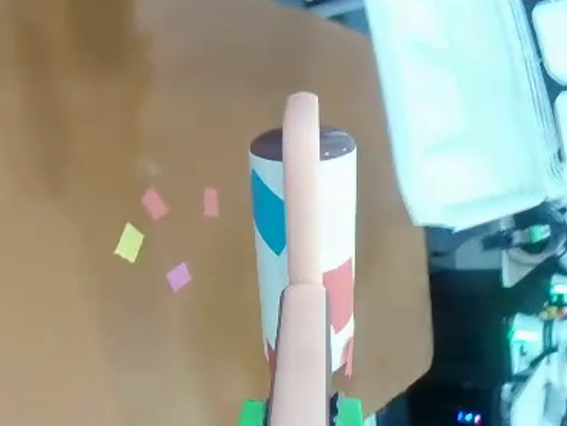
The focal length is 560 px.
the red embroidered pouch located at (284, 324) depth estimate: Not in frame.
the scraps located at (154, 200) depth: 50 centimetres.
